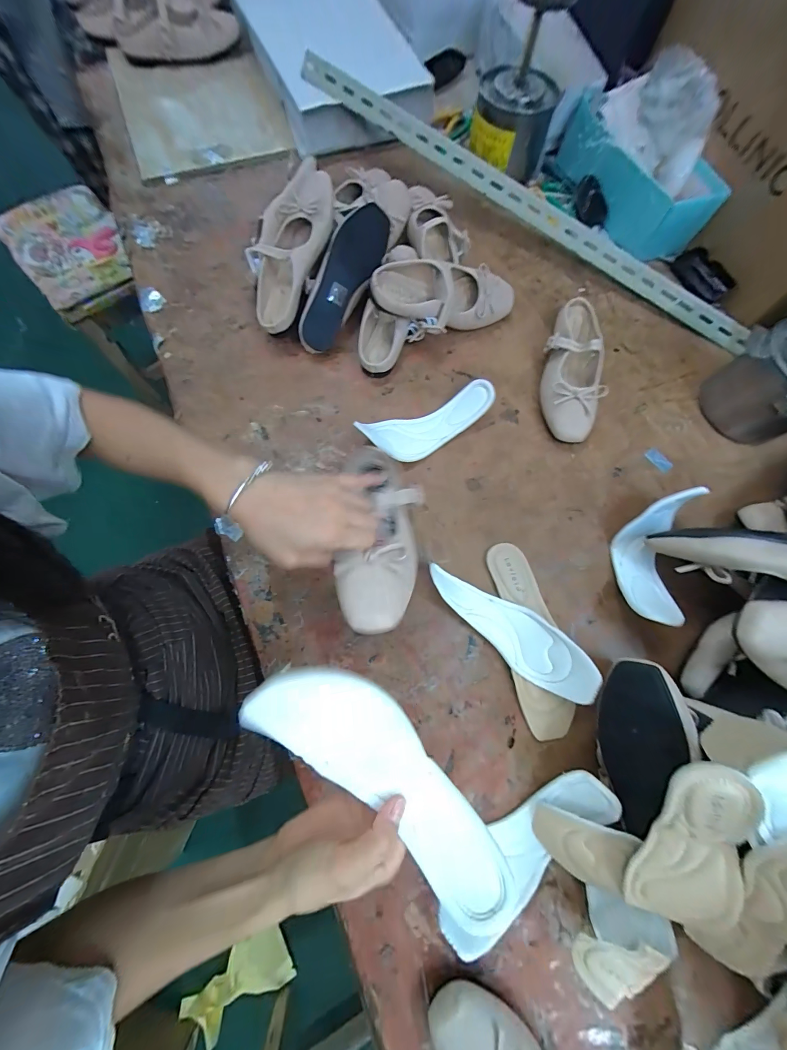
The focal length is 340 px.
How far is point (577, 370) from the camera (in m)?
0.499
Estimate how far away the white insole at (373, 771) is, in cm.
24.3
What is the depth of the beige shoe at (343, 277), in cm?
53.3
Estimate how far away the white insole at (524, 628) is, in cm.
41.3
